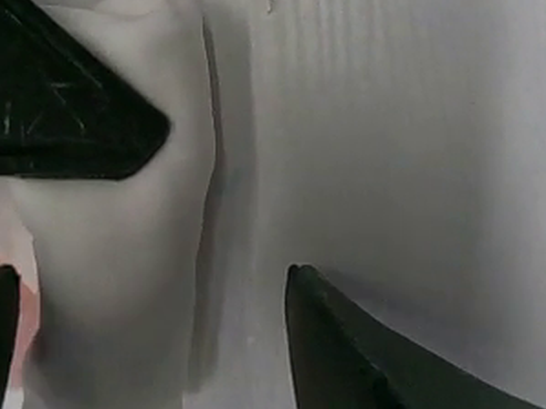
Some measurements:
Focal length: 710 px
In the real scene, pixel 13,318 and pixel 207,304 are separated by 48 mm, point to point.
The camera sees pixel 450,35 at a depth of 137 mm.
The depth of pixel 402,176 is 147 mm.
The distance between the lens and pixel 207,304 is 166 mm.
